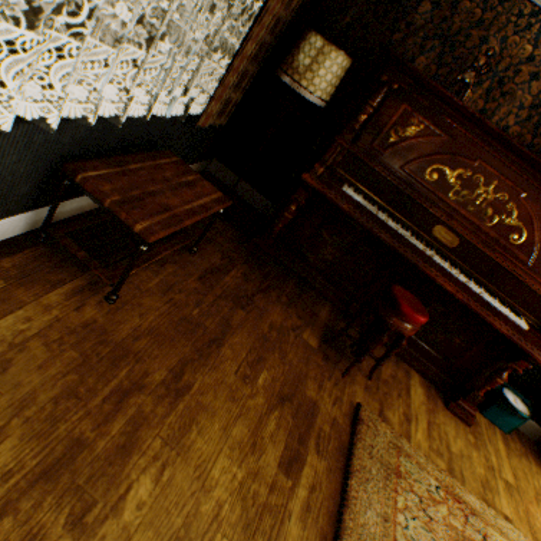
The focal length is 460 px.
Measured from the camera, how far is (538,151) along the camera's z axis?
4427 mm

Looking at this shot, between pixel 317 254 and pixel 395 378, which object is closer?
pixel 395 378

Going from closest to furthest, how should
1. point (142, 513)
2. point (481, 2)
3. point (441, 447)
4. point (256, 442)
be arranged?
point (142, 513) → point (256, 442) → point (441, 447) → point (481, 2)

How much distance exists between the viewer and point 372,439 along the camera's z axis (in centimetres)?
319

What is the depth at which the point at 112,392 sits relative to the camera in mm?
2208

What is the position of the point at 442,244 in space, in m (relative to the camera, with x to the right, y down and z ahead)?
(1.45, -0.23, 4.05)

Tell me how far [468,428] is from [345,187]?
244 cm

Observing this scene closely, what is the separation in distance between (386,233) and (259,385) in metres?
1.74

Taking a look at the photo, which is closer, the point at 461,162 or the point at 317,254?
the point at 461,162

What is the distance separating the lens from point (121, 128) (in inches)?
112

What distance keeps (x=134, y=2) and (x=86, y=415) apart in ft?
6.58

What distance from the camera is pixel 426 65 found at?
4410mm

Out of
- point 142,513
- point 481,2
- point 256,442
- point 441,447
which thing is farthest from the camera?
point 481,2

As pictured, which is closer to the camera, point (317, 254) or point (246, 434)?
point (246, 434)

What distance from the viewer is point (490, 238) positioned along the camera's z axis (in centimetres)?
395

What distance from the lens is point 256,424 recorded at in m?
2.67

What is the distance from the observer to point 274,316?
12.2ft

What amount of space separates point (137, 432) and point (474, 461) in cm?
299

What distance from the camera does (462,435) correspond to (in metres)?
4.13

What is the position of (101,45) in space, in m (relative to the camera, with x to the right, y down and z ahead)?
(-0.88, -1.17, 2.29)

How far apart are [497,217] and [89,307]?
10.6ft

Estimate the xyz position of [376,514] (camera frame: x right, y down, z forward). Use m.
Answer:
(0.58, 1.37, 2.67)

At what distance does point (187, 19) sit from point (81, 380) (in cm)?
236
